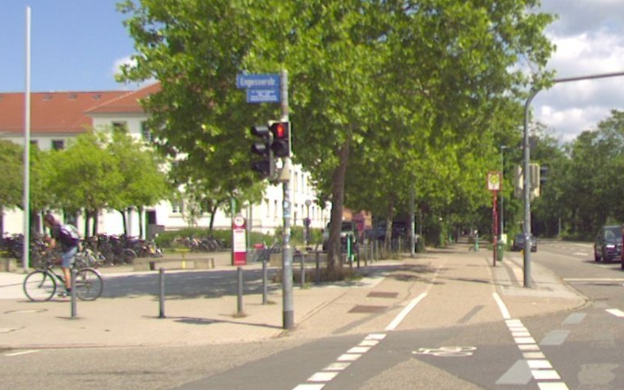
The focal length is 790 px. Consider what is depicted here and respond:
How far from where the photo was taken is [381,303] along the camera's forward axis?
49.1ft

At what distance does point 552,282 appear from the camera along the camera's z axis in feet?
68.6

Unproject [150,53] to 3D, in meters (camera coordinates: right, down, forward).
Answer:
(-4.14, -3.60, 21.86)

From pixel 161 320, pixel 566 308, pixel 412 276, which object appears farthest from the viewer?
pixel 412 276

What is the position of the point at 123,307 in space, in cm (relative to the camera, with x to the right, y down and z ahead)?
(-344, 204, 1545)

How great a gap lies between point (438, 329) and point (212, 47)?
867cm

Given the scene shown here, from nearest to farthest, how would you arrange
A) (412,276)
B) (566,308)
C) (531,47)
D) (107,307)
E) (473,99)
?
(566,308), (107,307), (531,47), (412,276), (473,99)

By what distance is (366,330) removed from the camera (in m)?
11.6

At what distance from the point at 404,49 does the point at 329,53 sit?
2.52 metres

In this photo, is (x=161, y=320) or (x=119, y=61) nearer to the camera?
(x=161, y=320)

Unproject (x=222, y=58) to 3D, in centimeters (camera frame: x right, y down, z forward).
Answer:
(-201, -309, 1912)

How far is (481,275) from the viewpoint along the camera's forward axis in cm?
2239

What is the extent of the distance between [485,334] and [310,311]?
4.03m

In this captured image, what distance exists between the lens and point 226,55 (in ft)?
62.8

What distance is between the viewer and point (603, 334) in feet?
33.2

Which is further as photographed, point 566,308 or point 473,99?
point 473,99

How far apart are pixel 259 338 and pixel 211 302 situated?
4.90 meters

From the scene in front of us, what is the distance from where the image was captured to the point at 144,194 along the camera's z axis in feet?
127

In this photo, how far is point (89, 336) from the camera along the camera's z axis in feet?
39.1

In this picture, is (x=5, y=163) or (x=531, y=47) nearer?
(x=531, y=47)

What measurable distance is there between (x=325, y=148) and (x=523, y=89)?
7721 millimetres

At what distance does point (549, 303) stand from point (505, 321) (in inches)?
142

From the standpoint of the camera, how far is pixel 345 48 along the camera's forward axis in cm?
1633
